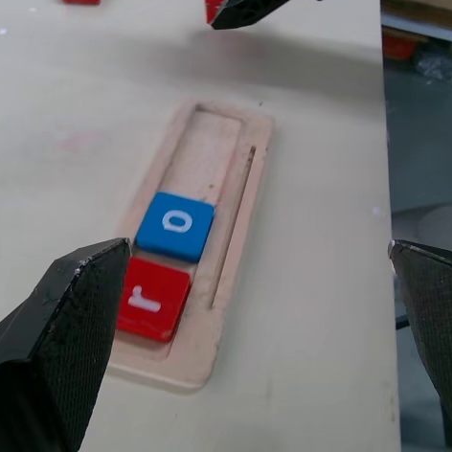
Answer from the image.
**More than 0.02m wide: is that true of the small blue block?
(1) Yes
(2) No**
1

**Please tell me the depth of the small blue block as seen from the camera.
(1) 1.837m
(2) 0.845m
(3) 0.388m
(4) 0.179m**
4

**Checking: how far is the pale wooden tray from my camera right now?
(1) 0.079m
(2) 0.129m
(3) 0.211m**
3

